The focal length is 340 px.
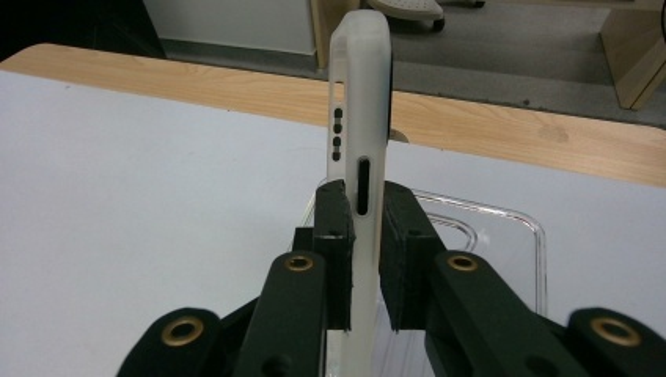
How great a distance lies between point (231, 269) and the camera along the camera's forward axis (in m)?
0.220

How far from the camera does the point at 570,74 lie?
4.451ft

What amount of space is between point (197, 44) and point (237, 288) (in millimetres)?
1653

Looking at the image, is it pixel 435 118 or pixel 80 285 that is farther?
pixel 435 118

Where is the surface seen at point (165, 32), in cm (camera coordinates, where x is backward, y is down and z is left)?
(-155.2, -71.4, 76.4)

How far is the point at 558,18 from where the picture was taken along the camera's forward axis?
1.649 m

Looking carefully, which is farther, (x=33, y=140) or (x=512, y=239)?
(x=33, y=140)

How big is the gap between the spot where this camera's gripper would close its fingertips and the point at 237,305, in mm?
129

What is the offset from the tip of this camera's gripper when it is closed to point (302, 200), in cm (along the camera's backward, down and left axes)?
(-13.9, 0.3, 3.1)

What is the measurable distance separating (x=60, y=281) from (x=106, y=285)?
33mm

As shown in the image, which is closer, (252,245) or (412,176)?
(252,245)

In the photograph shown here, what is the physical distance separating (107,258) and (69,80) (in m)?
0.321

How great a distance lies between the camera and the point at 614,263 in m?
0.204

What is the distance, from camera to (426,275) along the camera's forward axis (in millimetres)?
77

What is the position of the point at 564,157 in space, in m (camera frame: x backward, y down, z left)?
(-0.288, -0.026, -0.198)

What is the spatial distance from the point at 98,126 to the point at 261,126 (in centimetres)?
16.4

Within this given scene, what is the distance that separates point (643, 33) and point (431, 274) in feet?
5.316

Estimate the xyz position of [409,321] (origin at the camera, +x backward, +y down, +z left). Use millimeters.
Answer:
(-82, 32, -19)

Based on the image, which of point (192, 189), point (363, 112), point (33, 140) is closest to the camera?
point (363, 112)

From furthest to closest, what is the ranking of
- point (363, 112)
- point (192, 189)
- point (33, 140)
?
point (33, 140), point (192, 189), point (363, 112)

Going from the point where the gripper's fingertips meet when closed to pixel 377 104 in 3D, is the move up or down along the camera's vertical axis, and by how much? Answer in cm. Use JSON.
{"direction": "up", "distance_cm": 2.6}

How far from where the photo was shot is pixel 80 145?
0.313 metres

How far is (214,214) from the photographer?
0.249 m

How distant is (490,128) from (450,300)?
29.3 centimetres

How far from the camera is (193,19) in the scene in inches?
57.15

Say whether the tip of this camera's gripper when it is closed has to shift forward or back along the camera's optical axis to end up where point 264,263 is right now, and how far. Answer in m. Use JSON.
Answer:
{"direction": "forward", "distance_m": 0.108}

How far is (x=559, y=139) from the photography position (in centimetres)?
30.2
